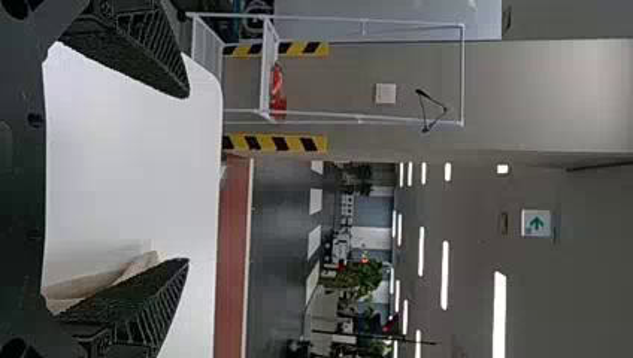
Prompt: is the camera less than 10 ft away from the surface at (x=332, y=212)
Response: no

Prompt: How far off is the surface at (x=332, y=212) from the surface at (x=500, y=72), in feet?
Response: 31.1 ft

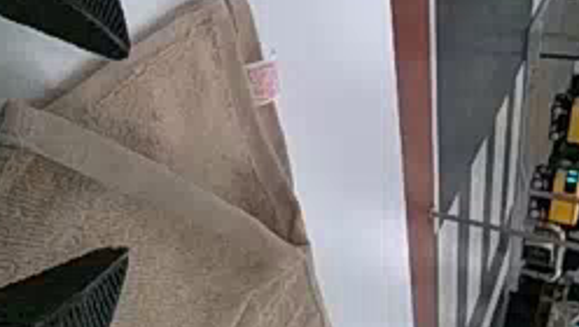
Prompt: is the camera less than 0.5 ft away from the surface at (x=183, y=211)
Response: no

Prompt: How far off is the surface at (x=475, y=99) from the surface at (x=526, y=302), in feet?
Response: 16.1 ft

